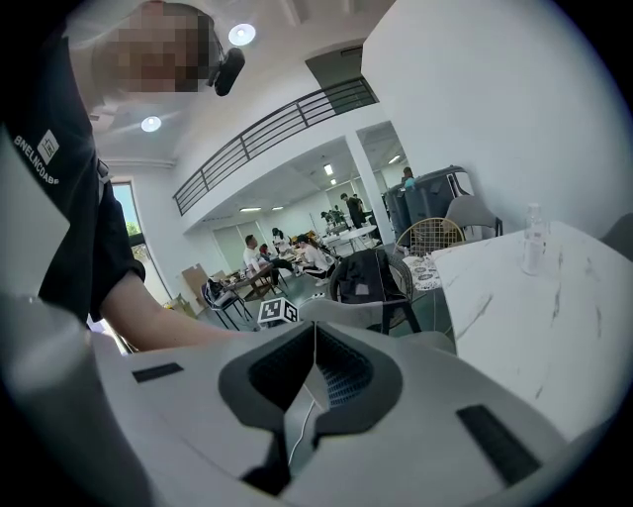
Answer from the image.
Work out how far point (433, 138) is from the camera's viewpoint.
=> 138.0 cm
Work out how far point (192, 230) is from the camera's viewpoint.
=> 405.9 cm
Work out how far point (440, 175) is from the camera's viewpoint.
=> 106.7 cm
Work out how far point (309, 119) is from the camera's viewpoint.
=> 257.4 cm
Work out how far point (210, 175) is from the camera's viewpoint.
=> 317.9 cm
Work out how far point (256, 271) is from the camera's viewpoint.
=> 216.8 cm
